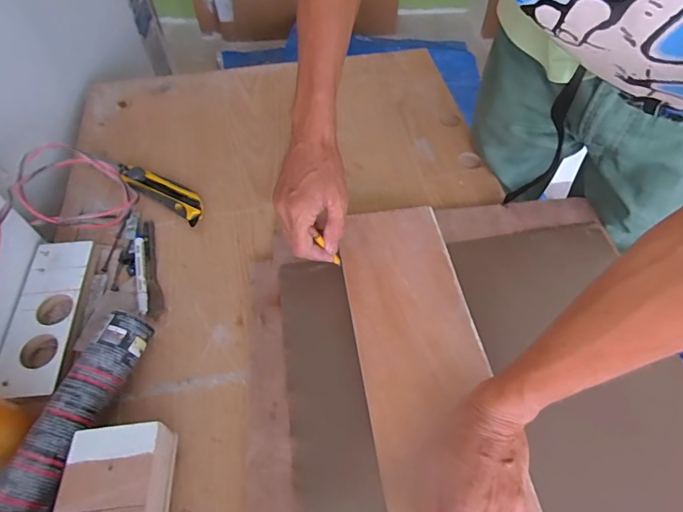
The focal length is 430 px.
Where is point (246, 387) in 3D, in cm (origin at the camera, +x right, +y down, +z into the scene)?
(-9.7, 13.6, 44.5)

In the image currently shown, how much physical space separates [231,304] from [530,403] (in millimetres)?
331

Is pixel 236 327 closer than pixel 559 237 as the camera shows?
Yes

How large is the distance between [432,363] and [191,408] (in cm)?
24.5

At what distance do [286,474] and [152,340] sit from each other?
0.671 ft

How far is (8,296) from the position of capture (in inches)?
18.21

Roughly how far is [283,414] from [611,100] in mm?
456

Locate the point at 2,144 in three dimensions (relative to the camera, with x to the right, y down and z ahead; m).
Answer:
(-0.457, -0.150, 0.597)

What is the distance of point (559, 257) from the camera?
0.534 meters

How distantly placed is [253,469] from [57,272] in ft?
1.046

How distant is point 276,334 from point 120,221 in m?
0.272

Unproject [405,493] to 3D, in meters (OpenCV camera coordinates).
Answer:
(0.055, 0.202, 0.363)

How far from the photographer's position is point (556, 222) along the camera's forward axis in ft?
1.817

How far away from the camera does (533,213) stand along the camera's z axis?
21.83 inches

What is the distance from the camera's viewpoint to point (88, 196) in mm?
612

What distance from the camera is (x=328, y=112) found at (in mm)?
428

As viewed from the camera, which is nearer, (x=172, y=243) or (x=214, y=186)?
(x=172, y=243)

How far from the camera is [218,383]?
45.3cm

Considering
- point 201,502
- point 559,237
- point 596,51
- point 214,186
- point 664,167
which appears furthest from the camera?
point 214,186

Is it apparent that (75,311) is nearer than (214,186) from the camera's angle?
Yes

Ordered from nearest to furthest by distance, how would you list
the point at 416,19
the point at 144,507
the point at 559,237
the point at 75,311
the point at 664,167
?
the point at 144,507, the point at 664,167, the point at 75,311, the point at 559,237, the point at 416,19

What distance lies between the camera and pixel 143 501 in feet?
1.119

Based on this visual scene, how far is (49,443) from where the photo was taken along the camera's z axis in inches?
14.96
